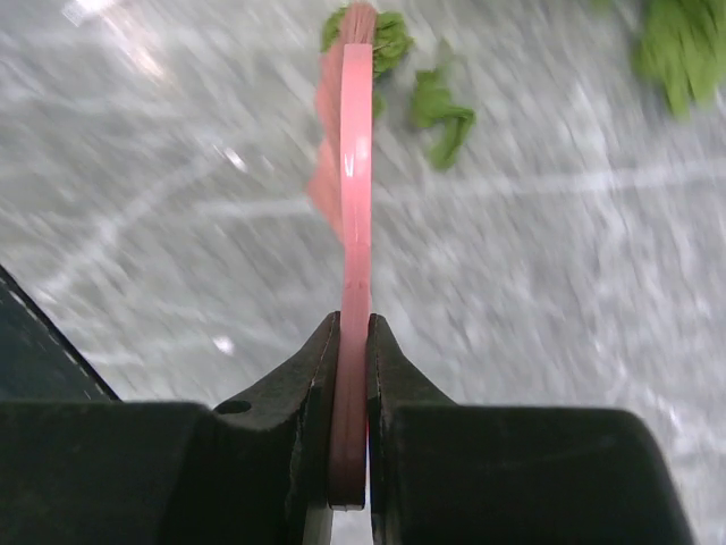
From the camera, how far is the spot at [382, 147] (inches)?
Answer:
It's 9.1 in away.
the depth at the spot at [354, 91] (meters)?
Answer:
That's 0.136 m.
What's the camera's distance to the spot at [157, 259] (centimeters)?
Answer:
It's 23.7 cm away.
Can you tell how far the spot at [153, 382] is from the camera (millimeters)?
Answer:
Around 264 mm.
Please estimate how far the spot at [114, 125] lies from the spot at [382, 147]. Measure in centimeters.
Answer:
Just about 13.0 cm.
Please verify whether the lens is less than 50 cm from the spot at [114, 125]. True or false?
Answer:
True.
